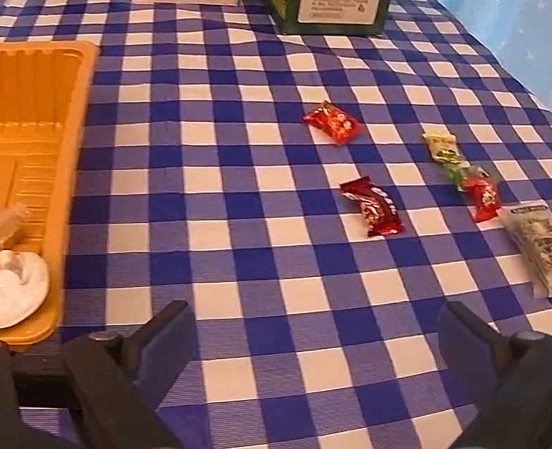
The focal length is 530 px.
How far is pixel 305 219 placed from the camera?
0.39 meters

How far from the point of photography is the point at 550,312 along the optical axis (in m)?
0.35

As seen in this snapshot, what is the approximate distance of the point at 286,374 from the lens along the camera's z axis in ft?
0.99

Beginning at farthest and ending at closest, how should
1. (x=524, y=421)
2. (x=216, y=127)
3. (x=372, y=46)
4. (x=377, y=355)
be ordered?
1. (x=372, y=46)
2. (x=216, y=127)
3. (x=377, y=355)
4. (x=524, y=421)

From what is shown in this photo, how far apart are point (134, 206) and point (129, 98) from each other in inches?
5.15

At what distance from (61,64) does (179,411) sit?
0.29 meters

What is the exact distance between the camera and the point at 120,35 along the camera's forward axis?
53.3cm

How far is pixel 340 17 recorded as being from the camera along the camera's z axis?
569 mm

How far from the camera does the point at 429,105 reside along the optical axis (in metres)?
0.51

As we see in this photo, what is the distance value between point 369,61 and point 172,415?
16.72 inches

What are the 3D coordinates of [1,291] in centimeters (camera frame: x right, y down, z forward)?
(-13.9, 3.6, 24.0)

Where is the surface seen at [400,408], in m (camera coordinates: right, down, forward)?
(0.071, 0.109, 0.292)

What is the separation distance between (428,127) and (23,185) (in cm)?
36.4

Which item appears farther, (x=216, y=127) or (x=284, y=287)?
(x=216, y=127)

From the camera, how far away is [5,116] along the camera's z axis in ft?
1.34

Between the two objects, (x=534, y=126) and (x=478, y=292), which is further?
(x=534, y=126)

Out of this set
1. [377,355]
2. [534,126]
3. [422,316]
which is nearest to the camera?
[377,355]

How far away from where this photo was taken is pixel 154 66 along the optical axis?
1.620ft

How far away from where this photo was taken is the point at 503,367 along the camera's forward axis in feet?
0.30

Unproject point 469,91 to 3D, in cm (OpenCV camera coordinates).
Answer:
(21.1, -14.5, 53.8)

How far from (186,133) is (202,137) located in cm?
1.4

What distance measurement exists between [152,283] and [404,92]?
12.92 inches

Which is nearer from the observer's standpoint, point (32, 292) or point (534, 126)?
point (32, 292)
